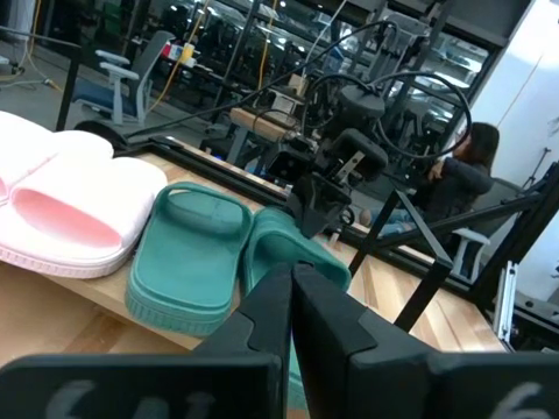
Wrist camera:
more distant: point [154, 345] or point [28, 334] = point [154, 345]
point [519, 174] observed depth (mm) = 3786
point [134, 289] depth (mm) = 254
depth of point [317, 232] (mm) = 427
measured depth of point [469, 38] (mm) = 3731
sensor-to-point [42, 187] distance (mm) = 280
